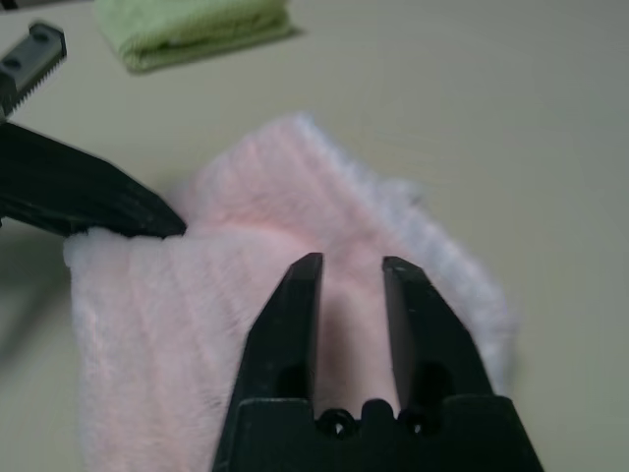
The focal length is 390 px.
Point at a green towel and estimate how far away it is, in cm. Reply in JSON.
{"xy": [153, 33], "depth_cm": 33.6}
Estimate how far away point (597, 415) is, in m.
0.138
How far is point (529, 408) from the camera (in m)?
0.139
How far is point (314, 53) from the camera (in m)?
0.367
